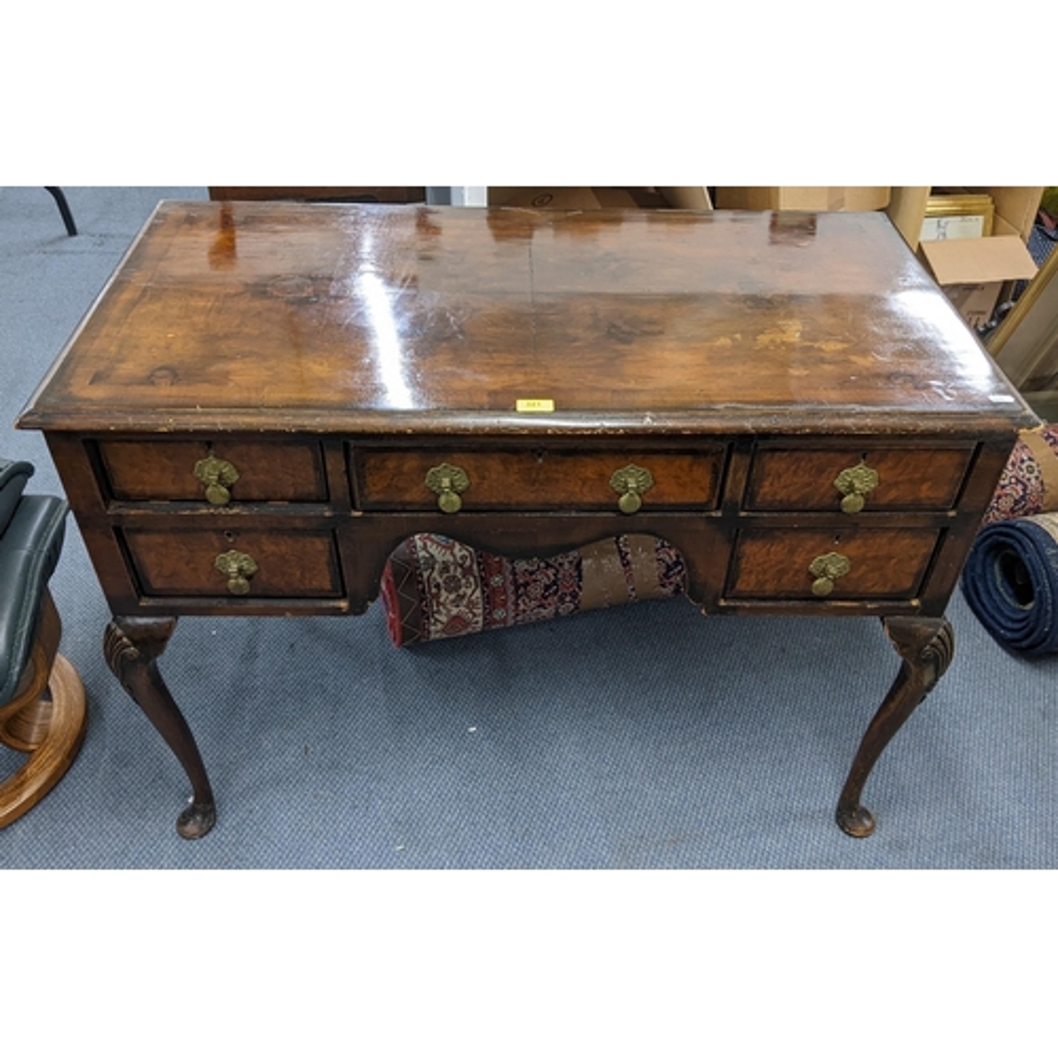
What's the real length of the wooden desk top, longest dimension? A rough figure will do. Answer in a sentence. I'd say 116 cm.
Okay, and how long is the walnut desk? A rough figure will do. Tell me briefly. 127 cm.
So how long's the walnut veneer drawer front located at <536, 481>? A rough figure will do. Tell me briefly. Roughly 45 cm at its longest.
Which object lies further away from the lens, the floral patterned textile located at <517, 585> or the walnut desk? Answer in a sentence. The floral patterned textile is more distant.
